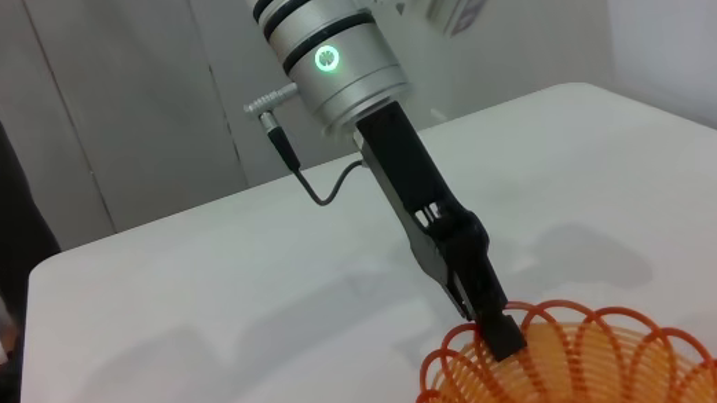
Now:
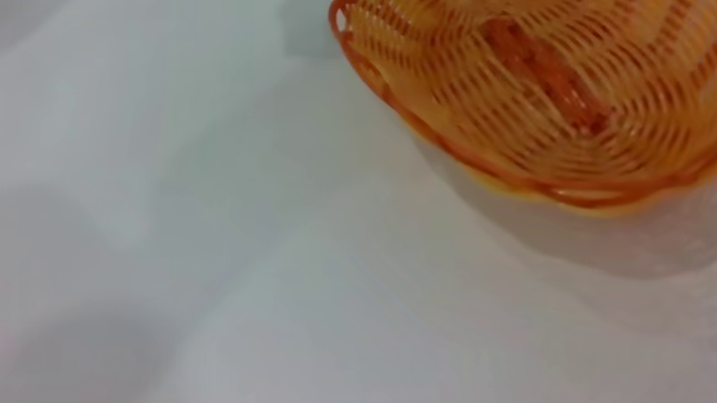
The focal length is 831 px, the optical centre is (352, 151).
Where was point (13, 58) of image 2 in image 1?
[133, 400]
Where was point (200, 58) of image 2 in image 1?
out of view
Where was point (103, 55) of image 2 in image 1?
out of view
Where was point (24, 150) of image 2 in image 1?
out of view
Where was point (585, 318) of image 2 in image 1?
out of view
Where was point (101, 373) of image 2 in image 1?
out of view
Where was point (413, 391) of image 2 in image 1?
out of view
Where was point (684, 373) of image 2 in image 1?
out of view
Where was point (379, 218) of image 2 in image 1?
out of view
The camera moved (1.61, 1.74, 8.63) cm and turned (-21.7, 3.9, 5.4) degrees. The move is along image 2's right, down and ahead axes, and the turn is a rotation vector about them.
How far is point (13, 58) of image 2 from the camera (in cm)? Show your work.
Match in image 1: (133, 400)
Lens distortion: small
Corrected for the turn = (133, 400) rotated by (21.7, -3.9, -5.4) degrees = (91, 102)
Parallax in x = 91 - 13 = 78 px
Pixels from centre = 91 - 352 = -261 px
Depth = (focal length × move right - pixels from centre × move ahead) / parallax = (831 × 1.61 - (-261) × 8.63) / 78 = (1337.91 - (-2252.43)) / 78 = 3590.34 / 78 = 46.0 cm
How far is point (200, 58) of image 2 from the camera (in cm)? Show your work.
Match in image 1: out of view, so can't triangulate
Estimated depth ≈ 42.4 cm
